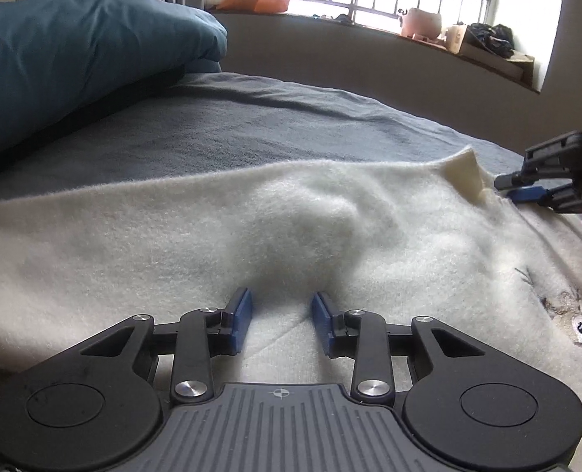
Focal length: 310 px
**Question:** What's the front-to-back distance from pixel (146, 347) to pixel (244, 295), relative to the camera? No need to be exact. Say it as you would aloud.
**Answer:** Sixty millimetres.

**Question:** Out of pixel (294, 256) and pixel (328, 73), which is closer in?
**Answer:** Pixel (294, 256).

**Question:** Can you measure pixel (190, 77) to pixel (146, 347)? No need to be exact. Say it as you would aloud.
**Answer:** Five hundred one millimetres.

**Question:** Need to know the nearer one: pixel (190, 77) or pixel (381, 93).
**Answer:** Pixel (190, 77).

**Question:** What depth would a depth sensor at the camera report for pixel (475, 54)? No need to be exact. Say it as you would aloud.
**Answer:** Nine hundred twenty-three millimetres.

